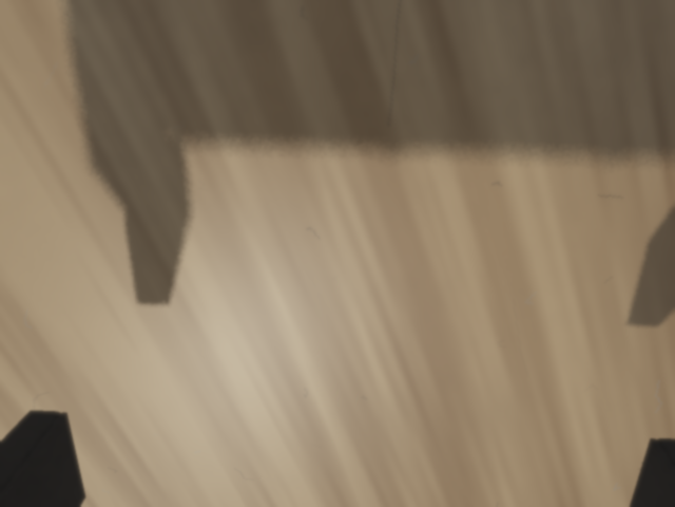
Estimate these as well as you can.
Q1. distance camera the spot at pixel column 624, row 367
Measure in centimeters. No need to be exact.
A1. 11cm

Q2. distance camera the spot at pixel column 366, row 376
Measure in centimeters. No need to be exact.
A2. 11cm

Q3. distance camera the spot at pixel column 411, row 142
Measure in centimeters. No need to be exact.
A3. 9cm

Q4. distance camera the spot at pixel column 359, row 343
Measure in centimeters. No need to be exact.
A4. 11cm

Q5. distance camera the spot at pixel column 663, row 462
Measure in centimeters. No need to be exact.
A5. 8cm

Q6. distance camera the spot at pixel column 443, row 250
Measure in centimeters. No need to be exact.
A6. 10cm

